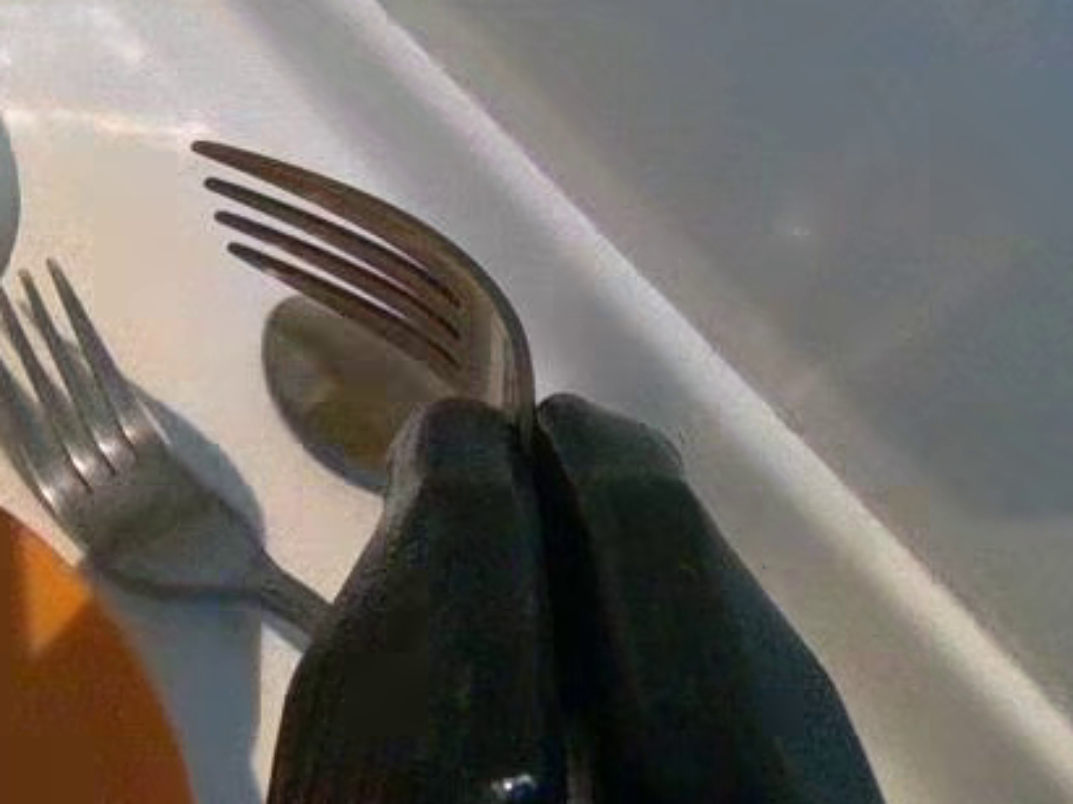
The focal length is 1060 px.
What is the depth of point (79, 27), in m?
0.29
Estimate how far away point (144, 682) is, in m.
0.14
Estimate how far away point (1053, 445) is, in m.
0.18
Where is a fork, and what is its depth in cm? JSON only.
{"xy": [90, 445], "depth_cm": 19.2}
